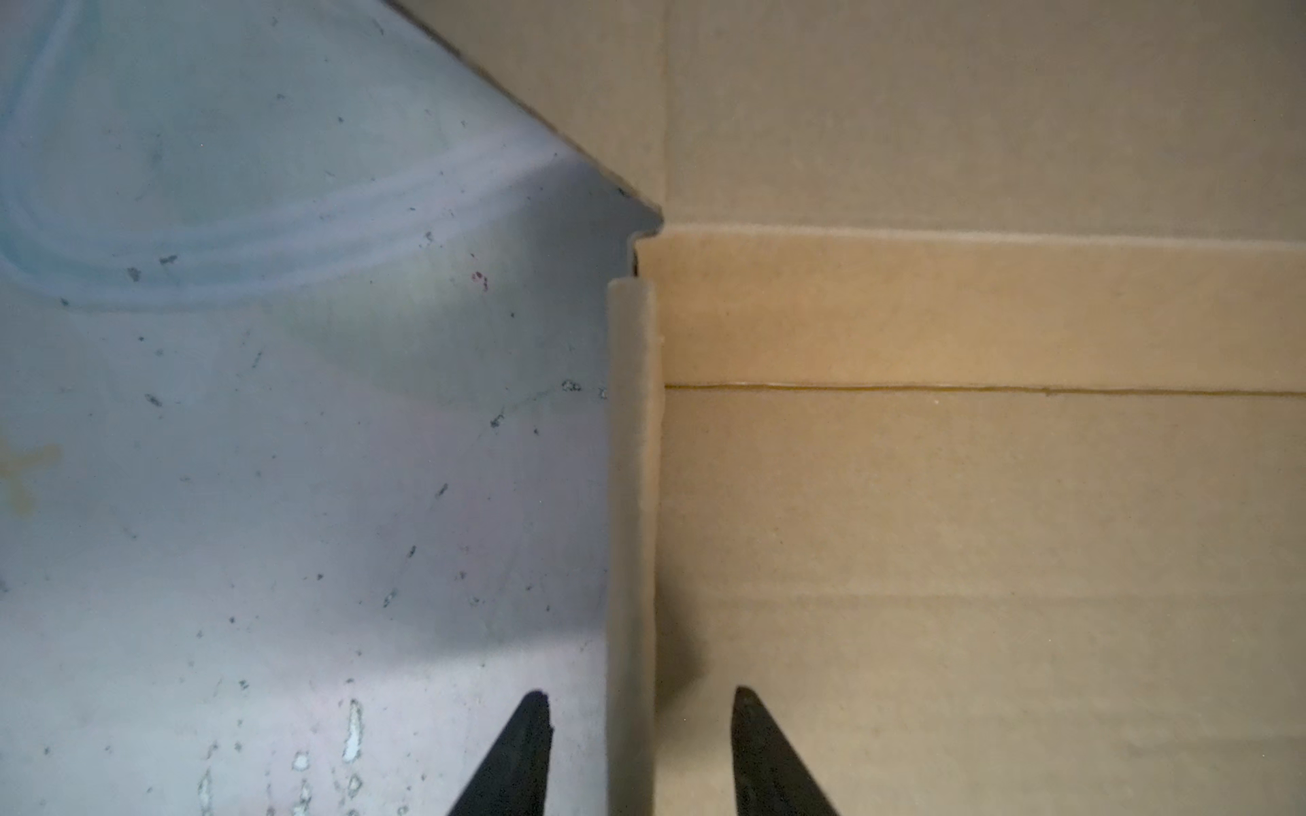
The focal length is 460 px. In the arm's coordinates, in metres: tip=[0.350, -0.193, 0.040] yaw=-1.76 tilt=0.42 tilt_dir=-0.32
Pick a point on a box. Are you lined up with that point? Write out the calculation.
Box: pixel (959, 488)
Going straight down, the gripper lands at: (631, 711)
Gap right in the image ≈ 0.100 m
Gap up in the image ≈ 0.036 m
Image right, in the arm's axes = (cos(yaw), sin(yaw)) = (cos(-1.76), sin(-1.76)) = (-0.188, -0.982)
Image up, in the arm's axes = (-sin(yaw), cos(yaw)) = (0.982, -0.188)
Move = gap right * image right + gap up * image up = 0.100 * (-0.188, -0.982) + 0.036 * (0.982, -0.188) = (0.017, -0.105) m
New position = tip + move = (0.350, -0.193) + (0.017, -0.105) = (0.367, -0.298) m
Length of the move = sqrt(0.017^2 + (-0.105)^2) = 0.106 m
Lined up (within 0.02 m)? 0.106 >= 0.02, so no
